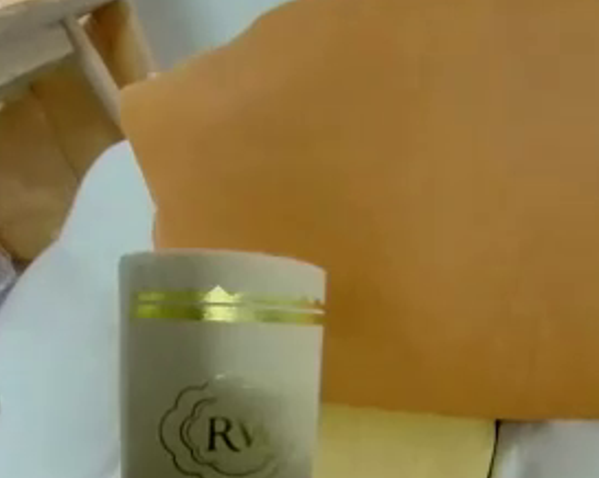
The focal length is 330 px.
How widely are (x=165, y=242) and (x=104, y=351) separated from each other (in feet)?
0.543

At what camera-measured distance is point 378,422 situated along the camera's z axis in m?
0.286

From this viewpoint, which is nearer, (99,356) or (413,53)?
(413,53)

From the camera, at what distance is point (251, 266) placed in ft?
0.214

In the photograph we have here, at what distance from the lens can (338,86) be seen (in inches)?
8.65

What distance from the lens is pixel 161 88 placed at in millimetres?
297

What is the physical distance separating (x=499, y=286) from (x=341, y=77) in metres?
0.169

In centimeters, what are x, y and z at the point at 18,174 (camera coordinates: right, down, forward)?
(-95.8, -29.3, 93.3)

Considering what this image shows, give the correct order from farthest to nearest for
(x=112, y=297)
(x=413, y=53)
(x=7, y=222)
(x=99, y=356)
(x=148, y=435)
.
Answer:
(x=7, y=222) > (x=112, y=297) > (x=99, y=356) > (x=413, y=53) > (x=148, y=435)

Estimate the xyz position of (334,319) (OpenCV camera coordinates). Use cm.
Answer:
(2.9, 6.1, 25.9)

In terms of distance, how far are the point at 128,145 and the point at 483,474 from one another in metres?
0.581

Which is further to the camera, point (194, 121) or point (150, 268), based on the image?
point (194, 121)

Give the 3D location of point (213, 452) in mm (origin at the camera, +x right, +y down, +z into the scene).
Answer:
(-16, 42, 55)

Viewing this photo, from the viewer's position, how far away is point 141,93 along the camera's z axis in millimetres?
318

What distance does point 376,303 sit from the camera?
0.245 meters

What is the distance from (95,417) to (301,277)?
355 millimetres

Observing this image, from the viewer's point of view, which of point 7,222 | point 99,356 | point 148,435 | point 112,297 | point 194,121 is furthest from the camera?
point 7,222

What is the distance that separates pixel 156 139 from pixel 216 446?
0.921ft

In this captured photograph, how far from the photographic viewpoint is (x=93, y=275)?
1.270 ft

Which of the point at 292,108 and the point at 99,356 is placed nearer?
the point at 292,108

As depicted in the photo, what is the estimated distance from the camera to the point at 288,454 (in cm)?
6.2

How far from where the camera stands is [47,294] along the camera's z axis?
0.339 metres

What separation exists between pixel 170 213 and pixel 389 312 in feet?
0.649
